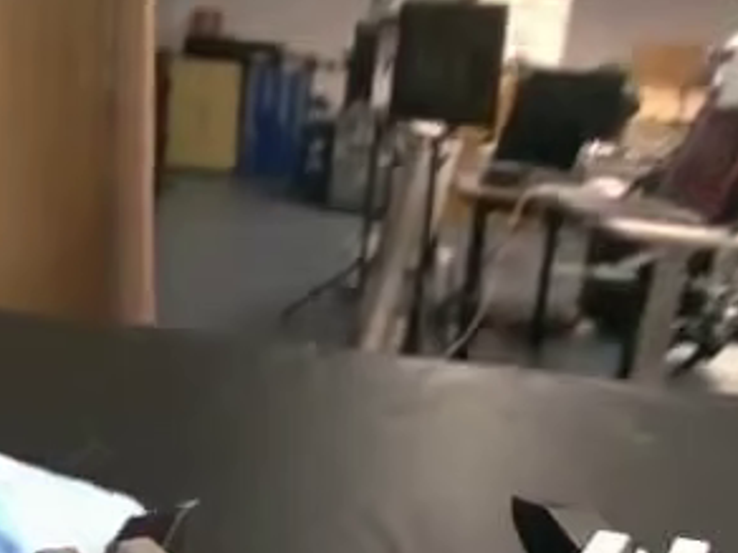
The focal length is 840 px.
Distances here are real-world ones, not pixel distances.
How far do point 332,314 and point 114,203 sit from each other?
112.0 centimetres

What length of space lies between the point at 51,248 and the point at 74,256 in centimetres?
5.8

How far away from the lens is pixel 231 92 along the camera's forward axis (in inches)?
207.33

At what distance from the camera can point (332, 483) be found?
1.392 ft

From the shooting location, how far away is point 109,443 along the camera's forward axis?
17.90 inches

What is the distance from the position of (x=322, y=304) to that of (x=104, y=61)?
4.498 ft

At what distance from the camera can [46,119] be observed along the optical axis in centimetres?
192.7

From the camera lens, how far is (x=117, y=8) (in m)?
1.926

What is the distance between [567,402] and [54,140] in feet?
5.633

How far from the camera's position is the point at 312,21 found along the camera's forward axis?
5.549m

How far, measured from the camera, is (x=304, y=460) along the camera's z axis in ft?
1.460

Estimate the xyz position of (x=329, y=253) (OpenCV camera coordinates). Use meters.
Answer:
(-0.178, -0.095, 3.676)

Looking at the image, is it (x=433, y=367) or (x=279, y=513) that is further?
(x=433, y=367)

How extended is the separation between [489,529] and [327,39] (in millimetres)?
5441

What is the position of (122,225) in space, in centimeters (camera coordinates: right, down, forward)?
(-62.6, -12.6, 208.5)

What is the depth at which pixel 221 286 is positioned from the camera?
3.224 meters

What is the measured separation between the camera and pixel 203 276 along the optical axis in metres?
3.318

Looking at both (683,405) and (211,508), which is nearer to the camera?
(211,508)

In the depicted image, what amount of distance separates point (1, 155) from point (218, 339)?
153.8cm

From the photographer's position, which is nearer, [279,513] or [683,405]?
[279,513]

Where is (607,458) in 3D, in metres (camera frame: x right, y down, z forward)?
(0.130, 0.100, 0.458)
